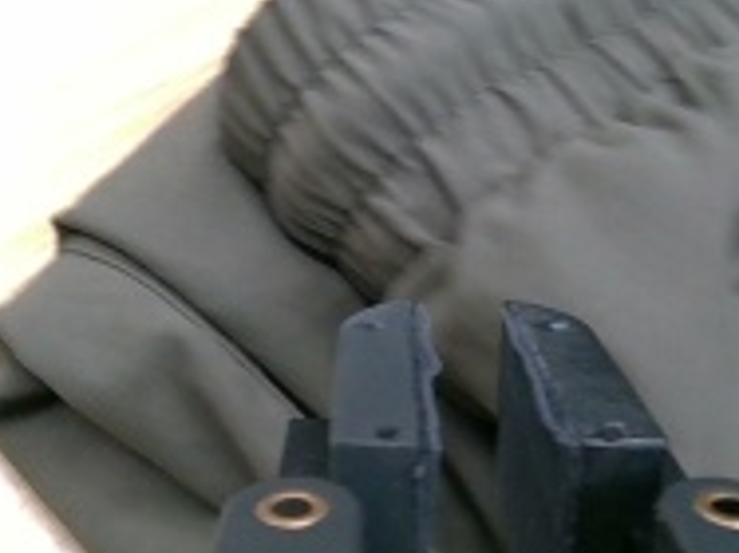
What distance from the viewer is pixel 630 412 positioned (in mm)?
77

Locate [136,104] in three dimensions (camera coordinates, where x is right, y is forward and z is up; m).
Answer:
(-0.055, 0.206, 0.040)

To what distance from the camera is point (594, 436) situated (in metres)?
0.074

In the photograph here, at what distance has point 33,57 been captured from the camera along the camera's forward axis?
0.206m

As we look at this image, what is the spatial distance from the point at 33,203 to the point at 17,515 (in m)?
0.069

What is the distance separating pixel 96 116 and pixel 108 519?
0.340ft

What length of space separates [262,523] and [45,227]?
13.1 centimetres

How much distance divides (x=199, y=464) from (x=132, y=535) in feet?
0.058

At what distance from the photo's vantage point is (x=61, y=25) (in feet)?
0.703

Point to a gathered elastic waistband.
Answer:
(594, 13)

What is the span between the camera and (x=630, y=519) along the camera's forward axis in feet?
0.242

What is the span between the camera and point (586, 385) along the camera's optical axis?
8.3 centimetres

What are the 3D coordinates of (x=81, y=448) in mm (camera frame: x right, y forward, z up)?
(-49, 145, -30)

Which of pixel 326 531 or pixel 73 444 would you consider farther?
pixel 73 444

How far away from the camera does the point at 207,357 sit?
124 mm

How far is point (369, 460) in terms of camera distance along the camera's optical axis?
0.252ft
